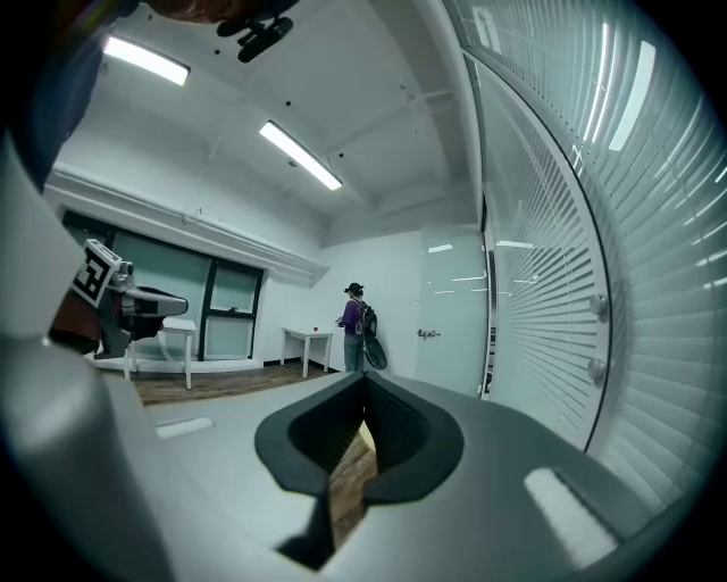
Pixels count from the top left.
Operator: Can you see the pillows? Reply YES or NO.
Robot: NO
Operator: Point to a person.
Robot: (x=351, y=333)
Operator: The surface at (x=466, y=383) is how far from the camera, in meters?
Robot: 1.70
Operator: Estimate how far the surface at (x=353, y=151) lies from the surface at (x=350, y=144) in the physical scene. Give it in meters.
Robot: 0.12
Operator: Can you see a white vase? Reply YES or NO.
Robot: NO
